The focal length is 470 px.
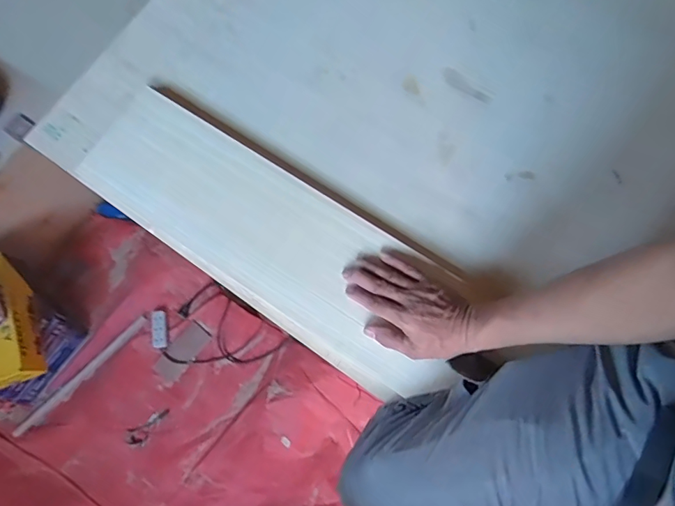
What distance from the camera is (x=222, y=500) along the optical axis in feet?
4.285

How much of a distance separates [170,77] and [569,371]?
28.37 inches

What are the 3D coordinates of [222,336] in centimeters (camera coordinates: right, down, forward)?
(-35.7, 25.6, 142.7)

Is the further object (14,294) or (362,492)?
(14,294)

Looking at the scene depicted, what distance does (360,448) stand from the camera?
608 mm

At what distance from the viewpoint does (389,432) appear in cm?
60.2

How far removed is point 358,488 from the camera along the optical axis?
58.0 cm

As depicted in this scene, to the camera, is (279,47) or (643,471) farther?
(279,47)

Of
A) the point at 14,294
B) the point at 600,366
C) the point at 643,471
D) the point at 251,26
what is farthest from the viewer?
the point at 14,294

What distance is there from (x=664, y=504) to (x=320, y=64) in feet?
2.355

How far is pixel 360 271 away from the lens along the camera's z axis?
2.182 ft

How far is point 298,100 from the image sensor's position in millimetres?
748

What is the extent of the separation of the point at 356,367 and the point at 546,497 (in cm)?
25.9

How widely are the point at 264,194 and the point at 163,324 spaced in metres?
0.899

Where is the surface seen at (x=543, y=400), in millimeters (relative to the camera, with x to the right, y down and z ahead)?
(223, 161, 529)

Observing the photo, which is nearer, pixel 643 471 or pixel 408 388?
pixel 643 471

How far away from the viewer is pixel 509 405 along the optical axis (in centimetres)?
54.1

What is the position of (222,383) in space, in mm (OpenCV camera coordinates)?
(-347, 394, 1395)

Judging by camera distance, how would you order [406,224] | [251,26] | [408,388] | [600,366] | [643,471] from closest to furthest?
[643,471]
[600,366]
[408,388]
[406,224]
[251,26]

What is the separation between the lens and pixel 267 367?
4.639ft

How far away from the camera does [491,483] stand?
1.689ft

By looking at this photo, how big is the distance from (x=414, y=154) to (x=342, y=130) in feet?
0.380

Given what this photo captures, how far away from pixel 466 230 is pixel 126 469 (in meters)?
1.216
